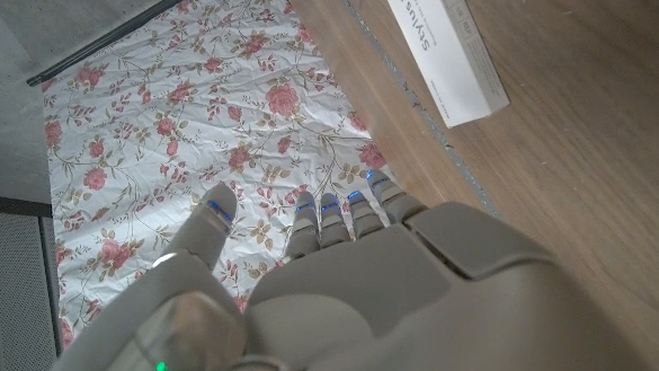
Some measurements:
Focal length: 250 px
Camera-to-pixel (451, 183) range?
Depth: 31.3 cm.
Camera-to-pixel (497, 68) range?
Depth: 17.2 cm.
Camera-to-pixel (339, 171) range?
Depth: 55.6 cm.
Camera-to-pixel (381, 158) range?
Depth: 55.7 cm.
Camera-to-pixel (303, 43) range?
Depth: 66.8 cm.
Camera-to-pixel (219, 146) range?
Depth: 63.5 cm.
